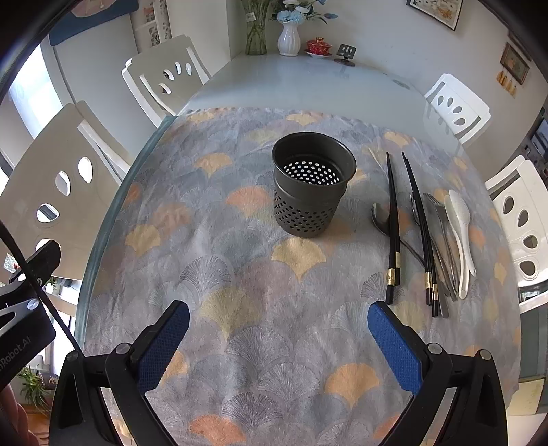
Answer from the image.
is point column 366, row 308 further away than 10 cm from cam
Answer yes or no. Yes
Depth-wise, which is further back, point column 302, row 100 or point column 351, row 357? Point column 302, row 100
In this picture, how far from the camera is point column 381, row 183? 28.2 cm
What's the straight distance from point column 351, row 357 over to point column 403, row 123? 52.4 cm
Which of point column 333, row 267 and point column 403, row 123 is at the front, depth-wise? Point column 333, row 267
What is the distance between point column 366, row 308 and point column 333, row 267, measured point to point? 5.9 cm
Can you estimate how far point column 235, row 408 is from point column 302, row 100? 55.1 cm
